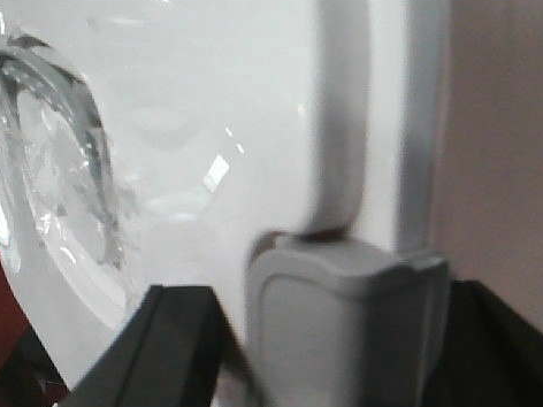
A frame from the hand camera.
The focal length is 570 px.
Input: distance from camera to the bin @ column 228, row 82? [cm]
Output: 9.6 cm
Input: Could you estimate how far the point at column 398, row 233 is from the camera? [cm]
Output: 8.4 cm
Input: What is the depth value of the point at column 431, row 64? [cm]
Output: 7.8 cm
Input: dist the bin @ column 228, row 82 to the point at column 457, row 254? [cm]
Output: 4.9 cm
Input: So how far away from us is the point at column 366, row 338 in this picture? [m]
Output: 0.080 m
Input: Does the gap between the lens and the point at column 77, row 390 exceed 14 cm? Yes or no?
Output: no
